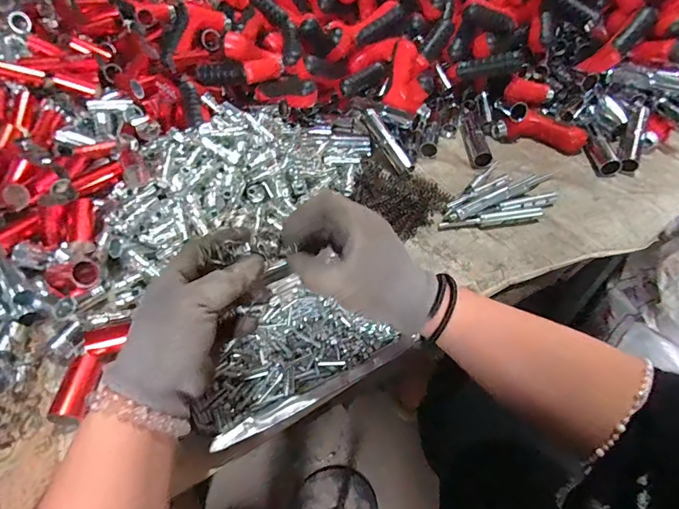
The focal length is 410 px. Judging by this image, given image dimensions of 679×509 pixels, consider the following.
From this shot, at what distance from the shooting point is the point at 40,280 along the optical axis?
492 millimetres

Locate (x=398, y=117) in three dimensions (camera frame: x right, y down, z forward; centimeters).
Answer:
(10.0, -23.2, 68.6)

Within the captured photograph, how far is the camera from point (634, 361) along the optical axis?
331 millimetres

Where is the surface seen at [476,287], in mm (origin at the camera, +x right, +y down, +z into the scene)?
(165, 39, 488)

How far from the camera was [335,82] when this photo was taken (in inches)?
28.25

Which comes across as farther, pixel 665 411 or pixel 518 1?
pixel 518 1

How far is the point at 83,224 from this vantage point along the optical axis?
1.664ft

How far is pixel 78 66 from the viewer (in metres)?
0.691

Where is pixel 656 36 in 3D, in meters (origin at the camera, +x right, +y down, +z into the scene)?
(0.520, -0.358, 0.668)

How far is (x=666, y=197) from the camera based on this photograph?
600mm

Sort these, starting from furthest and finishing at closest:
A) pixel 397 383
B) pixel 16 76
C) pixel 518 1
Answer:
pixel 397 383 → pixel 518 1 → pixel 16 76

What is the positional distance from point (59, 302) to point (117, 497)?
0.299m

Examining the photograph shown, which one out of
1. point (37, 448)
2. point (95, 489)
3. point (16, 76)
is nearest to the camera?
point (95, 489)

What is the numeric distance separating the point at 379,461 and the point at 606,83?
0.858 meters

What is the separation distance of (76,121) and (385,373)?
78.8cm

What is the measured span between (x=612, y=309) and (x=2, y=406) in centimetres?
95.6

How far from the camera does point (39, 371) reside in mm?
428

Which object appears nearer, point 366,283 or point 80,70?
point 366,283

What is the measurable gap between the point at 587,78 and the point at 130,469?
0.814 m

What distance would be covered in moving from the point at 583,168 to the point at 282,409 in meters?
0.584

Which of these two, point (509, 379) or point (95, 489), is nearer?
point (95, 489)

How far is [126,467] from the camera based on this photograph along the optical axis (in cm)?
24.8

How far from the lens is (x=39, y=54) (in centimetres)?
68.7
